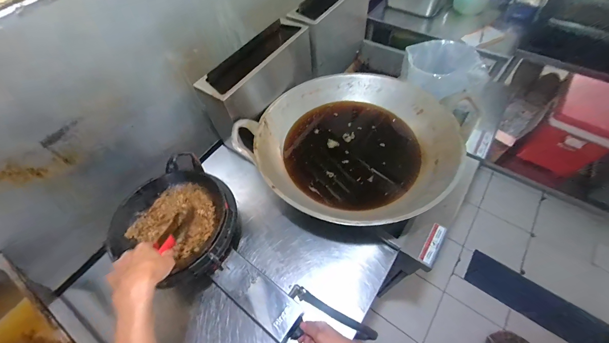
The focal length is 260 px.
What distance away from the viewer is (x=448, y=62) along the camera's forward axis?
0.962m

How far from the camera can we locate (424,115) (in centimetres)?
85.1

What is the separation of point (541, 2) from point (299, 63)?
1425 millimetres

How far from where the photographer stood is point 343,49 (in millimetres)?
1238

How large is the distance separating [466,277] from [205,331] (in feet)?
4.757

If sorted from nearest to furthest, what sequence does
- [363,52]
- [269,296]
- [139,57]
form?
[269,296] < [139,57] < [363,52]

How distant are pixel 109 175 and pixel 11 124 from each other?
10.20 inches

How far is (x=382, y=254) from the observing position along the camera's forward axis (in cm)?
72.4

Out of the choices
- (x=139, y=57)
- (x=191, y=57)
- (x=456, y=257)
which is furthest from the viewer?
(x=456, y=257)

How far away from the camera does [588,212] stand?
60.71 inches

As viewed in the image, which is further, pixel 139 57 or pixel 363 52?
pixel 363 52

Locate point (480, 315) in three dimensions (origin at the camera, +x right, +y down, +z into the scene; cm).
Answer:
(95.3, 78.1, 142.2)

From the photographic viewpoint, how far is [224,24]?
88.1 cm

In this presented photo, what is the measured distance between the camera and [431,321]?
1.470 meters

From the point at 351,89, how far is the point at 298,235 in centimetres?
55.9

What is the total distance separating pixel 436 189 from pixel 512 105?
1.402 metres

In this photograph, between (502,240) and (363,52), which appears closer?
(363,52)

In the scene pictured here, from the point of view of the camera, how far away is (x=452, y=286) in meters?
1.481

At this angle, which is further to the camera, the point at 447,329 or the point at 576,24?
the point at 447,329

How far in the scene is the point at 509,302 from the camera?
57.62 inches

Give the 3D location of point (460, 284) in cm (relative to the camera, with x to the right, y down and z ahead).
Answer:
(87.8, 63.7, 147.9)

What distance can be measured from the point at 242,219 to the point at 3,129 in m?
0.610

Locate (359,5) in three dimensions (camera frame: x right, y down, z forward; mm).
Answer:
(237, -720, 1141)
